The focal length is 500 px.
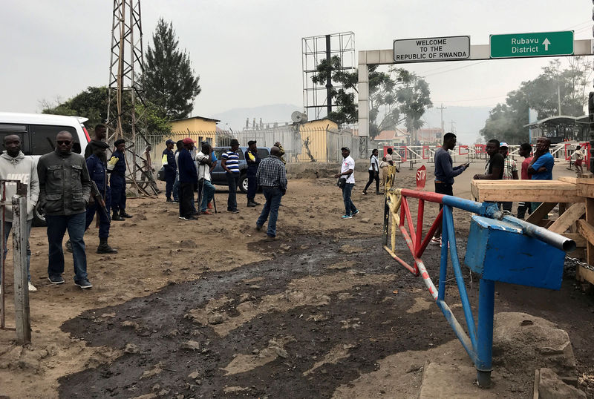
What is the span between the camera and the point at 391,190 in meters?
6.27

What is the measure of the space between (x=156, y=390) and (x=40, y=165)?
306 centimetres

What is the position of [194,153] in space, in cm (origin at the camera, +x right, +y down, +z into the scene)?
(-299, -135, 1460)

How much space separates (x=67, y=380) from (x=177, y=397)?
88 centimetres

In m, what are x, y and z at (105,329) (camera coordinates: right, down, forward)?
(-1.71, 1.16, 4.48)

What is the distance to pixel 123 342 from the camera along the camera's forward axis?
4203 millimetres

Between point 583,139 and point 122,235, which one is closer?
point 122,235

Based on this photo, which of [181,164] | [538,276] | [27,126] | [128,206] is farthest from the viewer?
[128,206]

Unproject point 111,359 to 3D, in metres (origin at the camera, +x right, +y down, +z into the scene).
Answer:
(-1.43, 1.23, 3.87)

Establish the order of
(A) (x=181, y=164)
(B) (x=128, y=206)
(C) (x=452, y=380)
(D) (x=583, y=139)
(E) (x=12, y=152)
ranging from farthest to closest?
(D) (x=583, y=139), (B) (x=128, y=206), (A) (x=181, y=164), (E) (x=12, y=152), (C) (x=452, y=380)

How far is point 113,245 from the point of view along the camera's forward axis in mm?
7766

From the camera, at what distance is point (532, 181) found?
5621mm

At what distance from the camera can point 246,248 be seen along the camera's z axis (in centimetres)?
791

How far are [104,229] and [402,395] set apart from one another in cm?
541

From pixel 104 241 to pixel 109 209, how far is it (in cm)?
96

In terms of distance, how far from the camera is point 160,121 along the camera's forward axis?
29.9 m

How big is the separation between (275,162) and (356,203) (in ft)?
18.3

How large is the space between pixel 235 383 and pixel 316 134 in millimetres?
21440

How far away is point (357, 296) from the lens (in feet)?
16.9

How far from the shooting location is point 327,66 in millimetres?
36562

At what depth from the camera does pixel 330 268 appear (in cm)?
644

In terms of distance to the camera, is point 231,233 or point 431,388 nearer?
point 431,388
